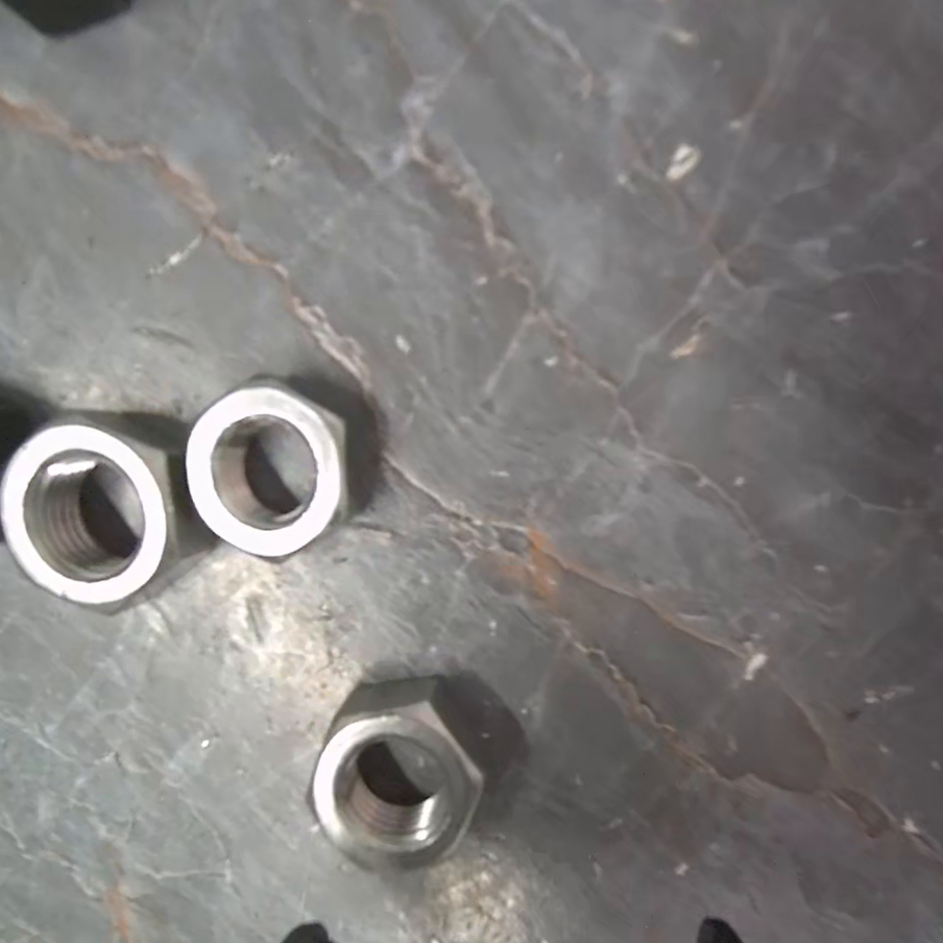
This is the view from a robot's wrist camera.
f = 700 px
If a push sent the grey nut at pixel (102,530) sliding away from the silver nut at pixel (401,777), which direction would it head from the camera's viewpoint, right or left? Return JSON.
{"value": "left"}
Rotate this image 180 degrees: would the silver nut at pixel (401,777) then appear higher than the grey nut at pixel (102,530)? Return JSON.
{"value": "yes"}
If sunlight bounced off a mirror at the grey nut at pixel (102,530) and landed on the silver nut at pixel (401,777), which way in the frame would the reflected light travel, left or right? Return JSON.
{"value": "right"}
